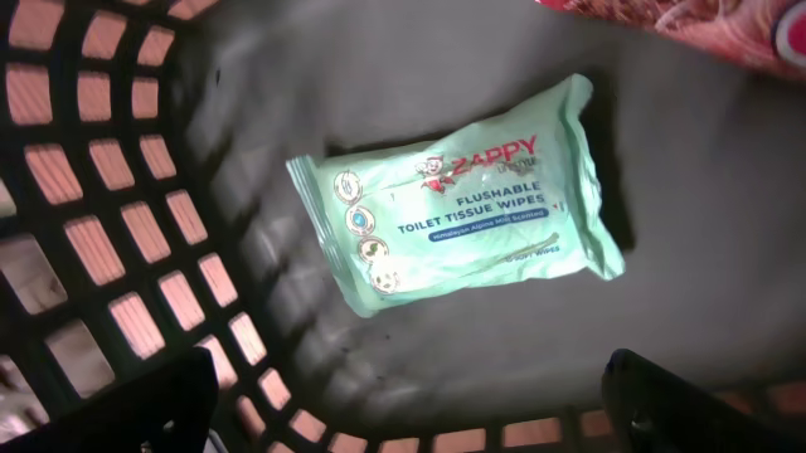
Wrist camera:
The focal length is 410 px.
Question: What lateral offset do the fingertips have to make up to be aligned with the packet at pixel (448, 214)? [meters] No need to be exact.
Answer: About 0.02 meters to the right.

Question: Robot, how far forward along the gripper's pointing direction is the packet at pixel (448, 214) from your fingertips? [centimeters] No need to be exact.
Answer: 8 centimeters.

